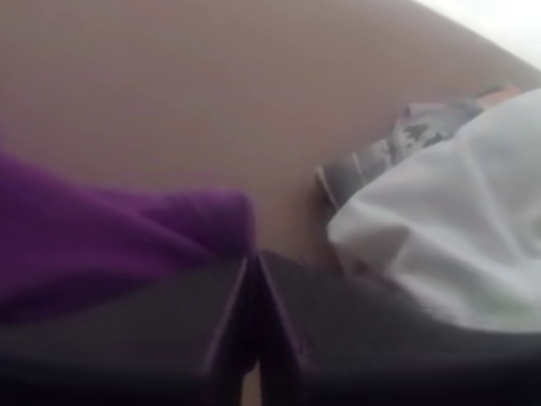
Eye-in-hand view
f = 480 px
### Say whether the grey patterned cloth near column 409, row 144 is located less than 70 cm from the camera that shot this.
Yes.

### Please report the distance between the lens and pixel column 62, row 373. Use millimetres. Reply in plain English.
In camera coordinates, pixel column 62, row 373 has a depth of 38 mm.

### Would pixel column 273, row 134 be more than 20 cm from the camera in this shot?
Yes.

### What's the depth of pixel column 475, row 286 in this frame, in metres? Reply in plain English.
Looking through the camera, pixel column 475, row 286 is about 0.230 m away.

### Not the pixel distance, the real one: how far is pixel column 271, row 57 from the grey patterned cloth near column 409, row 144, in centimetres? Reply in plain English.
The segment joining pixel column 271, row 57 and the grey patterned cloth near column 409, row 144 has a length of 13.7 cm.

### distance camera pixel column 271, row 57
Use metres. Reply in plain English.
Pixel column 271, row 57 sits 0.379 m from the camera.

